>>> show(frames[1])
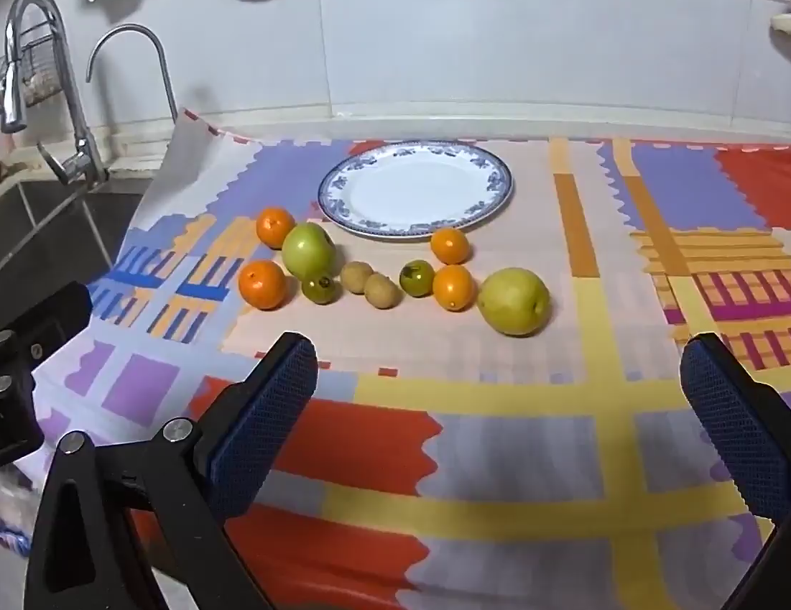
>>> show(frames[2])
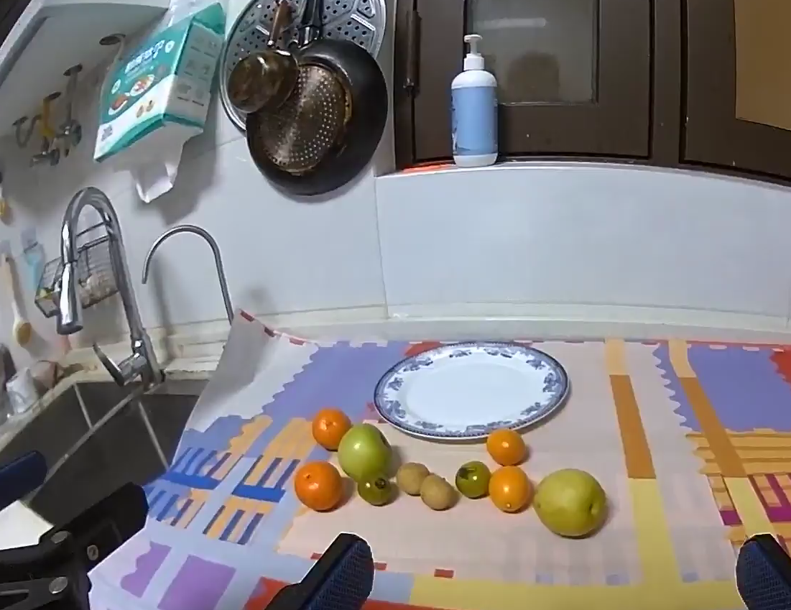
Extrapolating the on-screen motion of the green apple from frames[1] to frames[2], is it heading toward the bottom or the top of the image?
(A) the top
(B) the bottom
(B)
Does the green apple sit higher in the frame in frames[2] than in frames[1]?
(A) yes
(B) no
(B)
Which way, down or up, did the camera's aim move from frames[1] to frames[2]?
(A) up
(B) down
(A)
